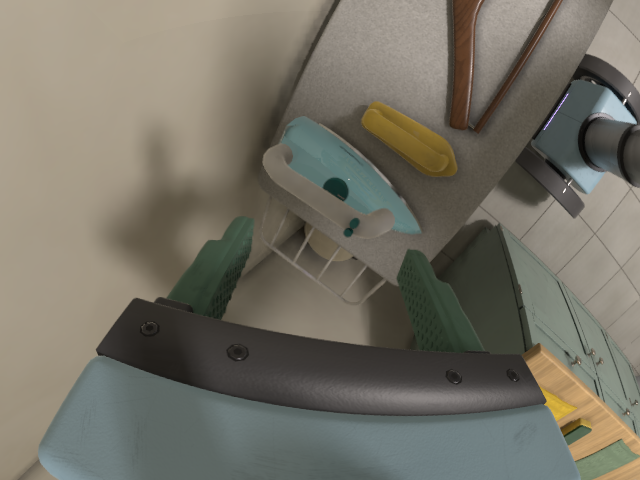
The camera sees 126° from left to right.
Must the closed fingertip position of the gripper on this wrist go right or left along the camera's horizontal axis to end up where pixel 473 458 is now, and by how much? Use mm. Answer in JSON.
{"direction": "right", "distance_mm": 25}

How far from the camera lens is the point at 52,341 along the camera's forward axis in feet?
0.95

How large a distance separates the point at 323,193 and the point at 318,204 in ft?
0.05

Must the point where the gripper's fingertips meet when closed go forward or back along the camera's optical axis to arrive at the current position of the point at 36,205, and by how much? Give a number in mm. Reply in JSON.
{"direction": "forward", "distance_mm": 39}

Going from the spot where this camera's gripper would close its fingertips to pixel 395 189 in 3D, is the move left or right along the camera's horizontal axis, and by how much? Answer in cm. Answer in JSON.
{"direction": "right", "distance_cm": 12.1}

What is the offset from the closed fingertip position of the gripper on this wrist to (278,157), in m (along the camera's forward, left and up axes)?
(0.251, 0.064, 0.123)

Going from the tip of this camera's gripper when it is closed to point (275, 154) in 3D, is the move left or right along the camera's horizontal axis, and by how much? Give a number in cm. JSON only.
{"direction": "left", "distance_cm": 6.9}

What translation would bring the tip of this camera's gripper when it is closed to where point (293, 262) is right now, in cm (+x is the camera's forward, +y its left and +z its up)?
(51.4, 6.6, -4.6)

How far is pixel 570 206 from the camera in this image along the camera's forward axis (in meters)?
0.74

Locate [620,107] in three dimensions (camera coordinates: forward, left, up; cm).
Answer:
(50.3, -96.5, 42.5)

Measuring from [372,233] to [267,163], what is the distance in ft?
0.58

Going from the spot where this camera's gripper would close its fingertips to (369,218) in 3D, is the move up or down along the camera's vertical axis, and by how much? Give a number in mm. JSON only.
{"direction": "up", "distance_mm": 34}

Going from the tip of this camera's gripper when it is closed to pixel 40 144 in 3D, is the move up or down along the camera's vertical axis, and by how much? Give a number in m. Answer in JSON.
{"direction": "up", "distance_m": 0.090}

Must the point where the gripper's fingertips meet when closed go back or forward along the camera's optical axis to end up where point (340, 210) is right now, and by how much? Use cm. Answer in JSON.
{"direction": "forward", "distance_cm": 22.9}

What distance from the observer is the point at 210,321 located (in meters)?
0.06

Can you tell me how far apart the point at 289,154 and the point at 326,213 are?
0.12 meters

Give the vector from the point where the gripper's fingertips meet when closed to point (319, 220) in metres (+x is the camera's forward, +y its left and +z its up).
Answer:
(0.414, 0.006, 0.043)

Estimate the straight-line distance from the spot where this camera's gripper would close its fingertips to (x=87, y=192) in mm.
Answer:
289

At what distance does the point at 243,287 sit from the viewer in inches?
40.41

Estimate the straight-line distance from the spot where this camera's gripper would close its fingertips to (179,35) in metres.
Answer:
0.28
